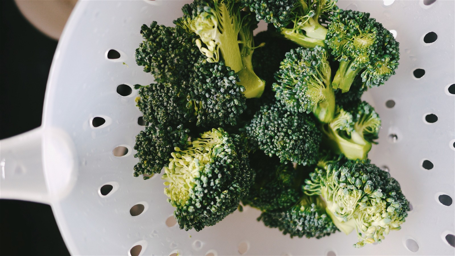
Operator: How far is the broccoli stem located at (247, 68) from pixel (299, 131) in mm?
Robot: 38
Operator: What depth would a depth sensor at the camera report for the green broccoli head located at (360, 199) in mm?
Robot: 165
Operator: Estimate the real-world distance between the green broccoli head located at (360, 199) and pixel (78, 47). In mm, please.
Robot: 142
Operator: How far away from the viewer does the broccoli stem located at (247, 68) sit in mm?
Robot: 168
